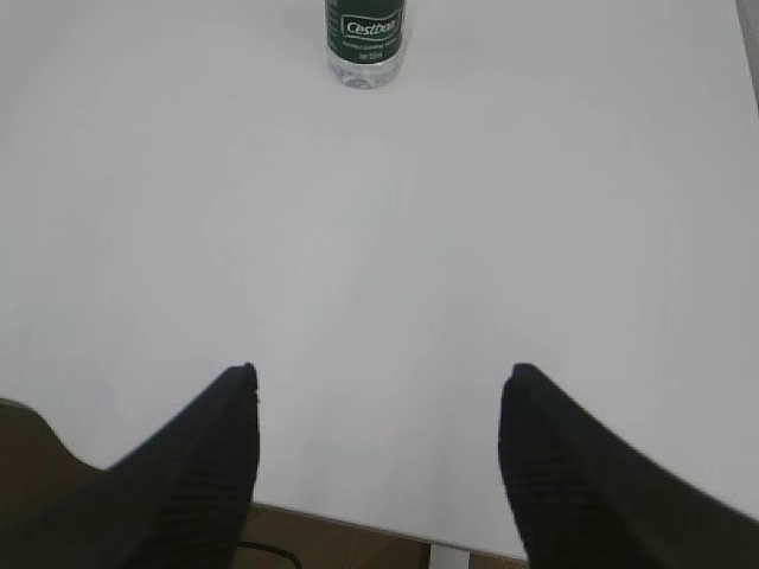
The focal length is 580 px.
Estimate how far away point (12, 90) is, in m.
0.436
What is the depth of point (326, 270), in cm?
37.0
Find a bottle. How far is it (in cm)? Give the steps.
Pixel: (364, 29)
Edges: (327, 44), (402, 44)
Size in the image = 402 - 327 = 75 px
Actual size ~ 5.5 cm
Depth = focal length * actual size / size in the image = 580 * 5.5 / 75 = 42.5 cm
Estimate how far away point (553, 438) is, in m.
0.090
